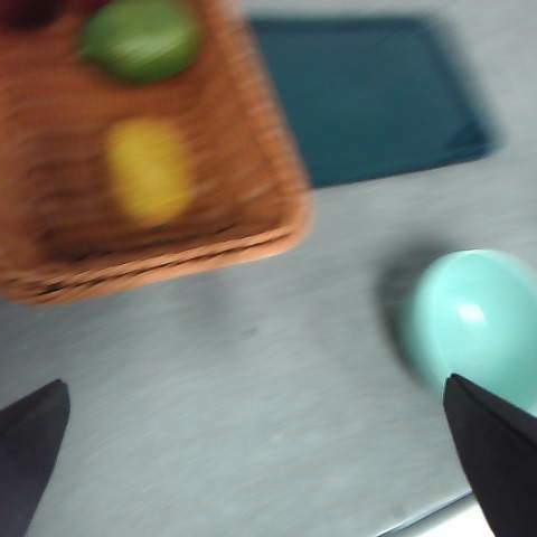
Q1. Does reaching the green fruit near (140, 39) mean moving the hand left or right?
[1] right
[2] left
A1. 2

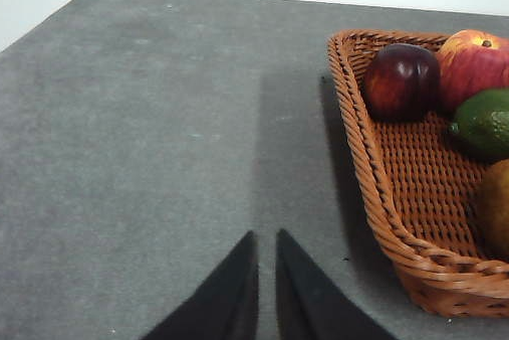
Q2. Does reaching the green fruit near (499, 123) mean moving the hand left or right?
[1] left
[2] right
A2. 2

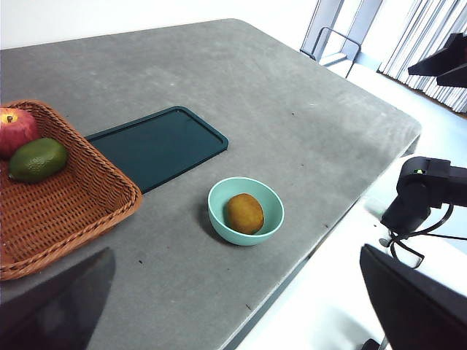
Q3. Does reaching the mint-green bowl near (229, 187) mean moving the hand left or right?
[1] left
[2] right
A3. 1

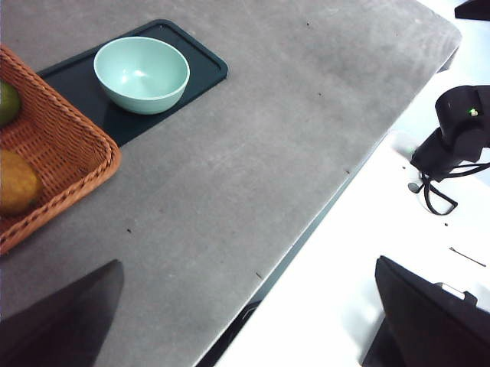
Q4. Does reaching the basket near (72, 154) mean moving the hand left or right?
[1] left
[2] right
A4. 1

